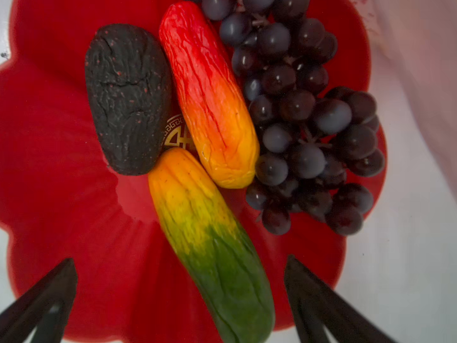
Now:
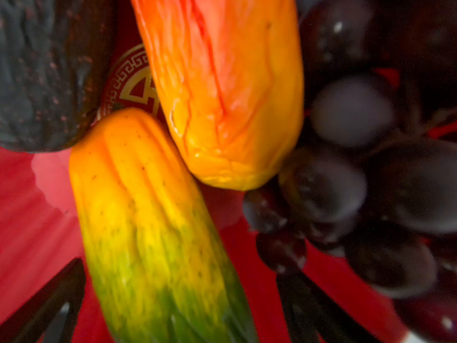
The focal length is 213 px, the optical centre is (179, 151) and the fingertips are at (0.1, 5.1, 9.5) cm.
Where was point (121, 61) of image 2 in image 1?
[164, 127]
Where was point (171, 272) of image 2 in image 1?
[211, 216]
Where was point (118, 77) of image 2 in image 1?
[163, 134]
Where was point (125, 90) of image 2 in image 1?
[167, 140]
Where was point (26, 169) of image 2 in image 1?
[113, 192]
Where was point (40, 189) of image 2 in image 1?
[120, 204]
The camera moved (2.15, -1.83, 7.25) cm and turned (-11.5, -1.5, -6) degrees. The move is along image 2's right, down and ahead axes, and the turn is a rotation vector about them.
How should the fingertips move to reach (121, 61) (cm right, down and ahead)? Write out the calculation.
Match in image 1: (164, 127)
Lens distortion: small
Corrected for the turn = (164, 127) rotated by (11.5, 1.5, 6) degrees = (174, 81)
Parallax in x = 174 - 121 = 53 px
Pixels from centre = 174 - 179 = -5 px
Depth = (focal length * move right - pixels from centre * move ahead) / parallax = (213 * 2.15 - (-5) * 7.25) / 53 = (457.95 - (-36.25)) / 53 = 494.2 / 53 = 9.3 cm
Right of the camera: about -2.5 cm
Down from the camera: about -3.6 cm
Offset = (right, down, depth) - fingertips = (-2.5, -3.6, 9.3) - (0.1, 5.1, 9.5) = (-2.6, -8.7, -0.2) cm
Would closing now pinch that exact spot? no
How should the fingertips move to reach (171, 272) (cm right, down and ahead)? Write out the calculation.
Match in image 1: (211, 216)
Lens distortion: small
Corrected for the turn = (211, 216) rotated by (11.5, 1.5, 6) degrees = (211, 175)
Parallax in y = 175 - 272 = -97 px
Pixels from centre = 175 - 151 = 24 px
Depth = (focal length * move down - pixels from centre * move ahead) / parallax = (213 * (-1.83) - 24 * 7.25) / (-97) = (-389.79 - 174) / (-97) = -563.79 / (-97) = 5.8 cm
Right of the camera: about -0.2 cm
Down from the camera: about 3.1 cm
Offset = (right, down, depth) - fingertips = (-0.2, 3.1, 5.8) - (0.1, 5.1, 9.5) = (-0.3, -2.0, -3.7) cm
Would closing now pinch that exact spot? no
